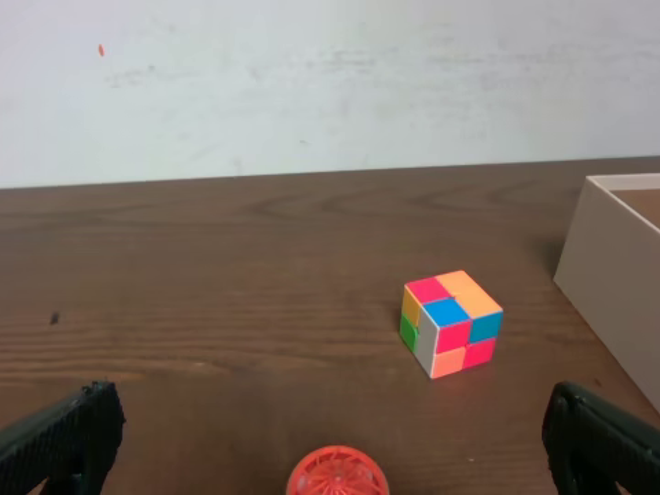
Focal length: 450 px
If the image were mistakenly rotated a full 360 degrees, which side of centre would the multicoloured cube at pixel [451, 315] land on, left or right?
Answer: right
Would moving the gripper right in the camera's view bring it closer to the multicoloured cube at pixel [451, 315]?
Answer: yes
